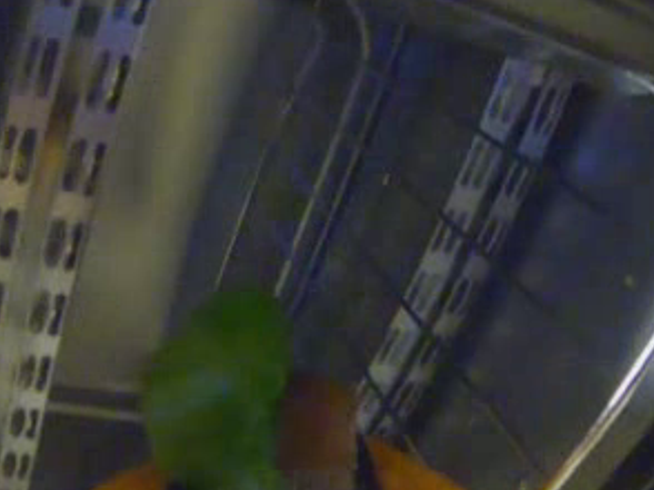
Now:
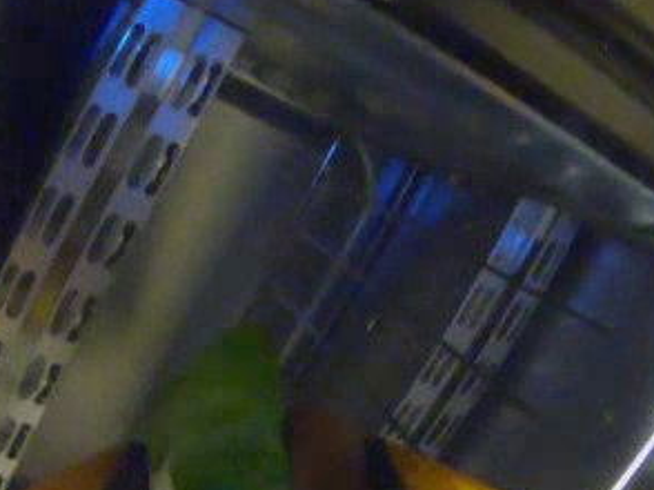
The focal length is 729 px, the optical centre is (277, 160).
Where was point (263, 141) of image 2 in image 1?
[245, 6]
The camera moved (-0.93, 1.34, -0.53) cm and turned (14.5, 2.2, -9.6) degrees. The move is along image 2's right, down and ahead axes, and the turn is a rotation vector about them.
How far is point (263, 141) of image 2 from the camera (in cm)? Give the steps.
In image 1: (245, 6)
Lens distortion: too large to triangulate
Estimated depth ≈ 26.0 cm
